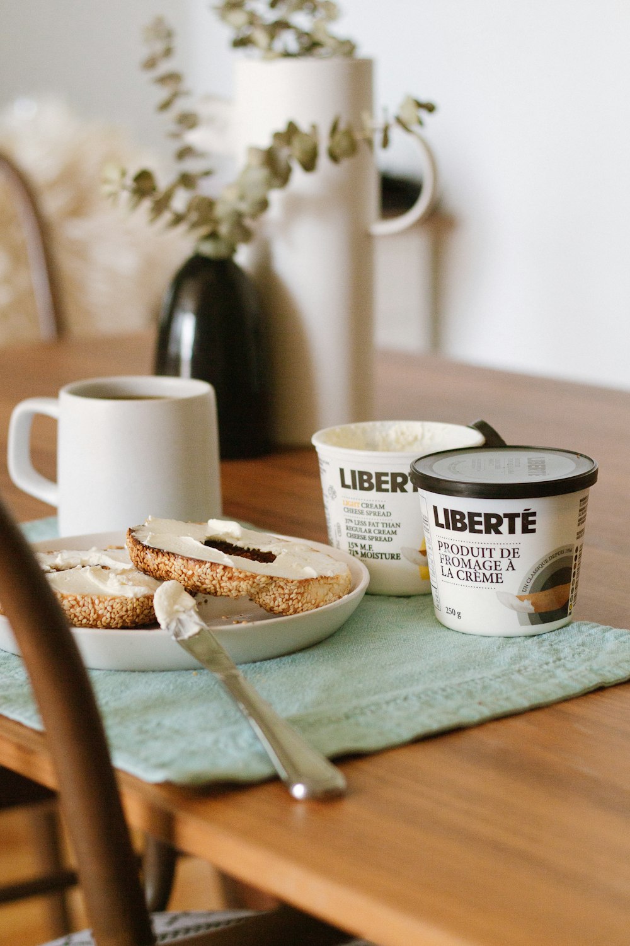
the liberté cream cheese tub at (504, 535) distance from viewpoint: 0.807 m
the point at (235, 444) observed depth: 1.249 m
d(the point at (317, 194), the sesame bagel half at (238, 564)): 0.489 m
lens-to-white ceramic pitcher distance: 1.236 m
